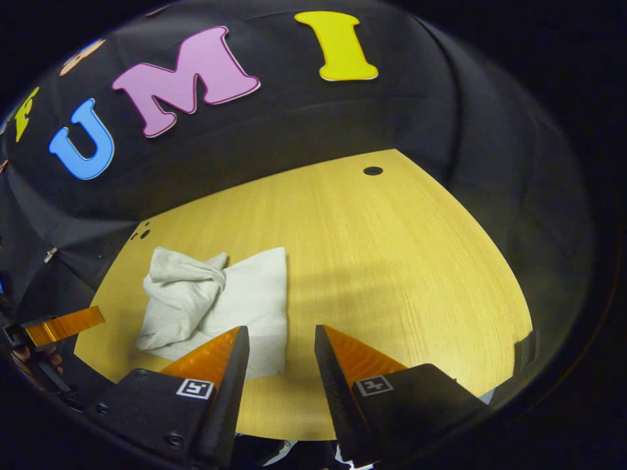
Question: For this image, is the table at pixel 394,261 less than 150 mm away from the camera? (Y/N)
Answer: N

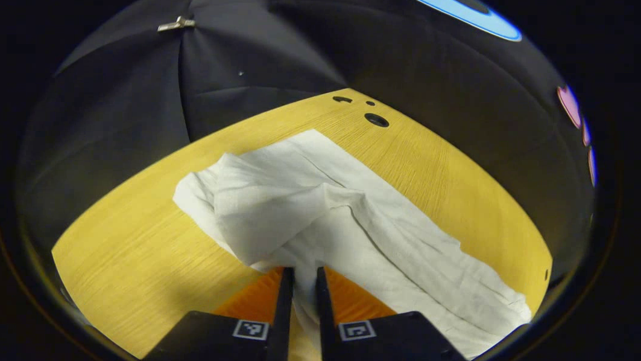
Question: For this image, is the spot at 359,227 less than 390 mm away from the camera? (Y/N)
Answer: Y

